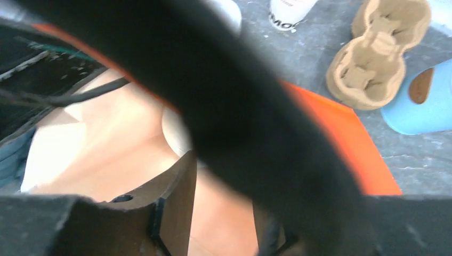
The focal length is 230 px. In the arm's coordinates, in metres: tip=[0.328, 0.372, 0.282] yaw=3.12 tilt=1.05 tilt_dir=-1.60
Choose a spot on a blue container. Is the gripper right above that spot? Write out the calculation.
Blue container: pixel (416, 114)
Where the gripper would land: (220, 162)
Gap right in the picture ≈ 0.308 m
Gap up in the picture ≈ 0.074 m
Picture right, in the arm's axes = (cos(yaw), sin(yaw)) = (cos(3.12), sin(3.12)) = (-1.000, 0.022)
Picture up, in the arm's axes = (-sin(yaw), cos(yaw)) = (-0.022, -1.000)
Move = gap right × picture right + gap up × picture up = 0.308 × (-1.000, 0.022) + 0.074 × (-0.022, -1.000) = (-0.310, -0.067) m
Target = tip + move = (0.328, 0.372) + (-0.310, -0.067) = (0.018, 0.305) m
Distance to move = √((-0.310)² + (-0.067)²) = 0.317 m
Lined up (within 0.02 m)? 0.317 ≥ 0.02, so no
